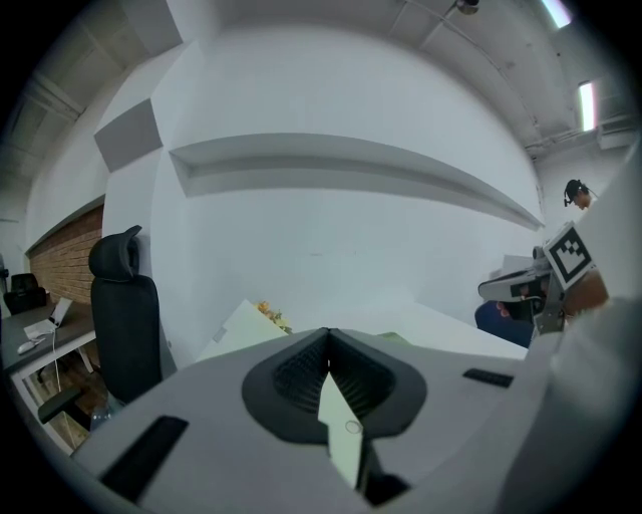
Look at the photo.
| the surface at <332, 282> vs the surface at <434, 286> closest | the surface at <332, 282> |
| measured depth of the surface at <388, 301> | 712 mm |
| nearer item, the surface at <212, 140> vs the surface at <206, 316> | the surface at <212, 140> |
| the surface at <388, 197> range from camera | 683 mm |
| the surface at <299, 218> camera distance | 614 mm |
